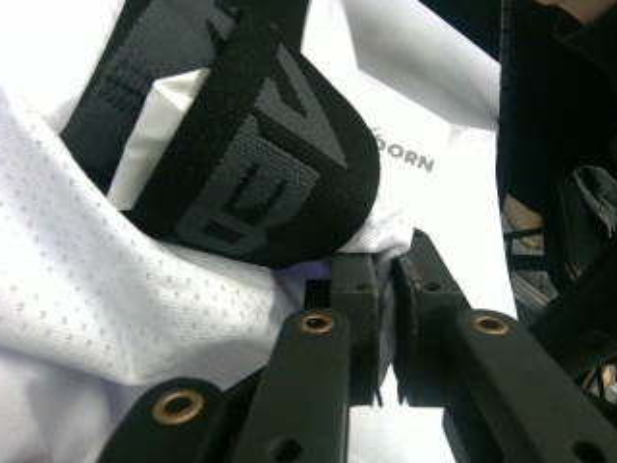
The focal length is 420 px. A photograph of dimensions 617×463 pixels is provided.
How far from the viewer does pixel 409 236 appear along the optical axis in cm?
10.4

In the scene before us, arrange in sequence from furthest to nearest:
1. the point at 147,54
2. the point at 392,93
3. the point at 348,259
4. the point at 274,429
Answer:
the point at 392,93 > the point at 348,259 > the point at 147,54 > the point at 274,429

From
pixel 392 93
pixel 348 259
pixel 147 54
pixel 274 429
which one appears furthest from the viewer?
pixel 392 93

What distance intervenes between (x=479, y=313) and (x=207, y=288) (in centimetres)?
5.4

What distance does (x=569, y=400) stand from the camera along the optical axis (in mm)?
51

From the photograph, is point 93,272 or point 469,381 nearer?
point 469,381

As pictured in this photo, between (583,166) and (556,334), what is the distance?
72.8cm

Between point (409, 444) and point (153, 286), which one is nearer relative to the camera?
point (153, 286)

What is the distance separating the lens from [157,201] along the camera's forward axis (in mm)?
78

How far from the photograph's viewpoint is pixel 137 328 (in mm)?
86

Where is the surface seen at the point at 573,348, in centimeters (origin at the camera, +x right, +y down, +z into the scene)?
(22.7, 10.0, 34.0)

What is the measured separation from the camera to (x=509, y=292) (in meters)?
0.17

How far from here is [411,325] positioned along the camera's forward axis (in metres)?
0.08

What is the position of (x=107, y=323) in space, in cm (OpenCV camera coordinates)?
(-3.9, 1.8, 8.4)

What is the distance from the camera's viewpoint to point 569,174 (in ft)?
2.97

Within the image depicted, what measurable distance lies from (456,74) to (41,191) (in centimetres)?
27.2

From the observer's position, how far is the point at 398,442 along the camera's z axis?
111 millimetres

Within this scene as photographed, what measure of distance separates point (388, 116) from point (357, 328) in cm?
15.5

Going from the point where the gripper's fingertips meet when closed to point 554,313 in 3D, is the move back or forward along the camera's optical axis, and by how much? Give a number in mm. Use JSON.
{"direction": "forward", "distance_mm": 233}

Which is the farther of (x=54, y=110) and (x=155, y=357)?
(x=54, y=110)

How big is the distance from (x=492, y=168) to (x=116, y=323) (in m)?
0.20

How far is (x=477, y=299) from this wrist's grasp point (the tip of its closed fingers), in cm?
7.1

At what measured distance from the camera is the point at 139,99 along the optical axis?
77 millimetres

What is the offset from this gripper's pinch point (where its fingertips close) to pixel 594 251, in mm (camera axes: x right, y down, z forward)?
(552, 33, 676)

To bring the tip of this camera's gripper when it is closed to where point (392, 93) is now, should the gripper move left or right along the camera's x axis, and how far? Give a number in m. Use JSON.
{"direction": "right", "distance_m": 0.027}

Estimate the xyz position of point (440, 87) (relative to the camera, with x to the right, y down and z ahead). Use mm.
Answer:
(83, -90, 257)

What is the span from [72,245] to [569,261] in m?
0.85
